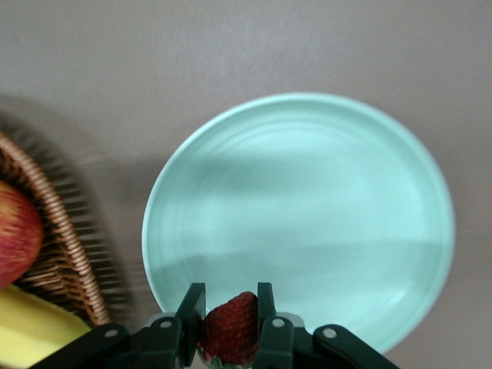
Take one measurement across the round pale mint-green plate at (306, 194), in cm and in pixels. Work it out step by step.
Real size ≈ 19.2 cm
Edges: (154, 185), (453, 241)
Size in pixels = √((453 - 154)² + (241 - 185)²) = 304 px
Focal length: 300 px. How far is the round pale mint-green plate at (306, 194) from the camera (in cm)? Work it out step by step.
Depth = focal length × real size / size in pixels = 300 × 19.2 / 304 = 18.9 cm
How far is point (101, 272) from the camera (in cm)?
22.5
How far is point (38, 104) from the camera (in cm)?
19.5
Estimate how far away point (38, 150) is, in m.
0.202
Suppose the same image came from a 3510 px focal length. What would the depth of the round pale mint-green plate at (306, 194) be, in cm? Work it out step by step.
Depth = focal length × real size / size in pixels = 3510 × 19.2 / 304 = 221.7 cm
